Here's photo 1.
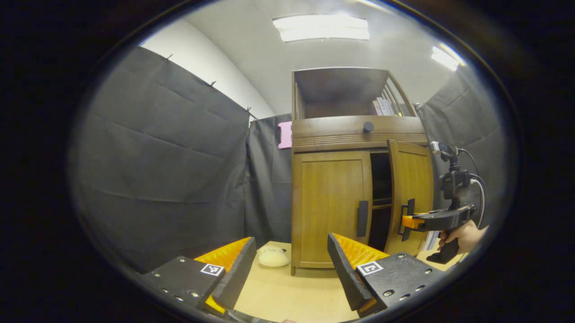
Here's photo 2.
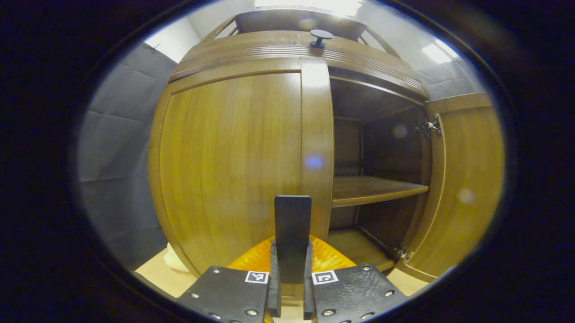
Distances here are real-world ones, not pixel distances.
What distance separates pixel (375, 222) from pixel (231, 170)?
549 millimetres
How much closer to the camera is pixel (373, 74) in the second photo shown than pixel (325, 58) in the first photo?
368 millimetres
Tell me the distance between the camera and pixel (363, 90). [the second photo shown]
233 millimetres
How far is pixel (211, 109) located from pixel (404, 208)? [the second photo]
534 millimetres
